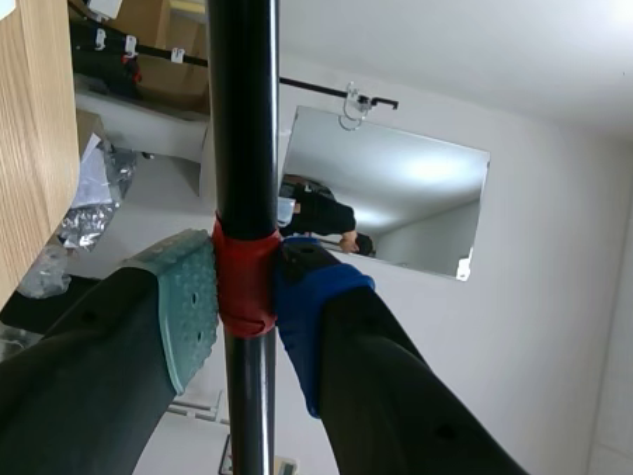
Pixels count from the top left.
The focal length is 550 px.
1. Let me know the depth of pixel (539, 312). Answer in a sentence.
From where the picture was taken, pixel (539, 312) is about 269.6 centimeters away.
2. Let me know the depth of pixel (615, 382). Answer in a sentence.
From where the picture was taken, pixel (615, 382) is about 258.7 centimeters away.
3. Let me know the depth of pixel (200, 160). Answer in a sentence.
From where the picture was taken, pixel (200, 160) is about 228.1 centimeters away.
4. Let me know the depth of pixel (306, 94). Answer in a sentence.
From where the picture was taken, pixel (306, 94) is about 269.8 centimeters away.
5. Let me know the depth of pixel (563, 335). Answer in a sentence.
From where the picture was taken, pixel (563, 335) is about 269.3 centimeters away.
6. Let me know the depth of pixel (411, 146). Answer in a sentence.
From where the picture was taken, pixel (411, 146) is about 273.1 centimeters away.
